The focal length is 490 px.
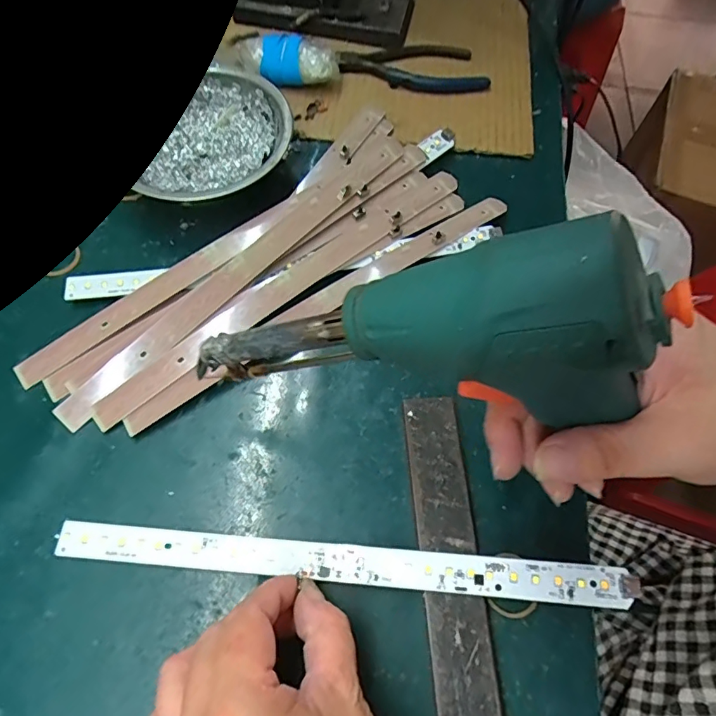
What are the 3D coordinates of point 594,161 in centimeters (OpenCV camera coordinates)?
(28.8, -24.0, 59.4)

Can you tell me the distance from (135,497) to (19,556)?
0.063 metres

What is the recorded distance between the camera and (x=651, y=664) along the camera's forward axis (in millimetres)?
250

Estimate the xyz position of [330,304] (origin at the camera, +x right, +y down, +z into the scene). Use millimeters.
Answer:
(-17, -33, 304)

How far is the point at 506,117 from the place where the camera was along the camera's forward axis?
14.93 inches

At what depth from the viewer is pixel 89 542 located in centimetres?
25.6

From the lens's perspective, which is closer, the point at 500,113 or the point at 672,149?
the point at 500,113

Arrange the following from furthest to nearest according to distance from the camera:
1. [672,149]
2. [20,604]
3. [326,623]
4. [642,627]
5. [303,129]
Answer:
[672,149] > [303,129] > [642,627] > [20,604] > [326,623]

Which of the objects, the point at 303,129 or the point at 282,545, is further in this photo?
the point at 303,129

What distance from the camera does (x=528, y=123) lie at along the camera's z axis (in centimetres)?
37.8

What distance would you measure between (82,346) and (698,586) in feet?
1.240

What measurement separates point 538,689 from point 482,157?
34.1 centimetres

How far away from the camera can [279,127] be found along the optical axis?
342 mm

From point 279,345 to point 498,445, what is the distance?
9.7 cm

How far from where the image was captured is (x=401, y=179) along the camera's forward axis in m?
0.348

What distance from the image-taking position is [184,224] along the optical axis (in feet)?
1.128

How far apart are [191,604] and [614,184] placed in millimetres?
634

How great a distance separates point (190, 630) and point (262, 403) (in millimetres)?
121

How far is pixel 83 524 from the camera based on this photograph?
0.260 metres

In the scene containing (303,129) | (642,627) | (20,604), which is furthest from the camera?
(303,129)

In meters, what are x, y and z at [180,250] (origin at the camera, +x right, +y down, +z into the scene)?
(-0.122, -0.074, 0.335)

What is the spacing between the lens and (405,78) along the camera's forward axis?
386 mm

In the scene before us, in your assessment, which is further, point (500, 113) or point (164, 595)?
point (500, 113)
